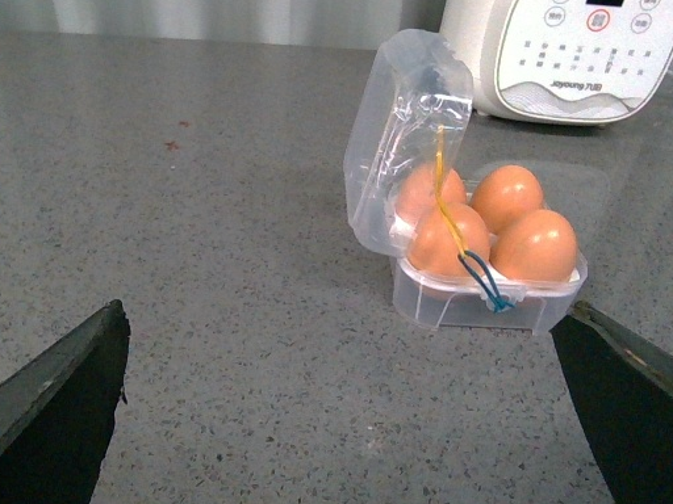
Does the ray from the fingers go within 2 inches of the egg at <536, 248>?
no
How far must the end effector move forward until its tips are level with the egg at <536, 248>? Answer in inches.
To be level with the egg at <536, 248>, the gripper must still advance 5.3 inches.
